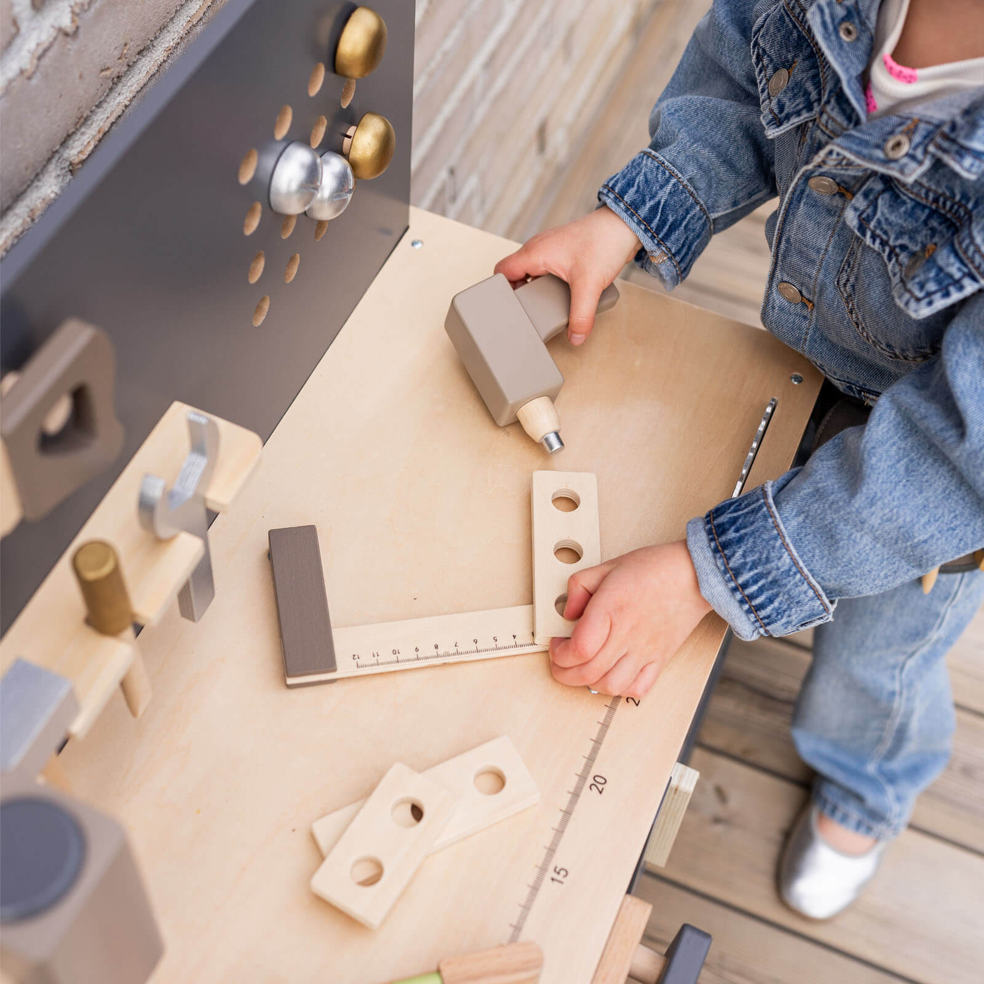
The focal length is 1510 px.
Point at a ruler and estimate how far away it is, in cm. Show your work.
Position in the image: (430, 642)
Edges: (304, 680), (532, 627)
Apparent size = √((532 - 304)² + (680 - 627)²) = 234 px
Actual size ≈ 12.1 cm
Distance = focal length · actual size / apparent size = 1510 · 12.1 / 234 = 78.1 cm
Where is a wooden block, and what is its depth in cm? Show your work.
Position in the image: (465, 792)
Edges: (315, 837), (529, 775)
Apparent size = √((529 - 315)² + (837 - 775)²) = 223 px
Actual size ≈ 10.9 cm
Distance = focal length · actual size / apparent size = 1510 · 10.9 / 223 = 73.8 cm
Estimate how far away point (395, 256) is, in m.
0.945
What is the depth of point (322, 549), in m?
0.811
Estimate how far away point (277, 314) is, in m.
0.827
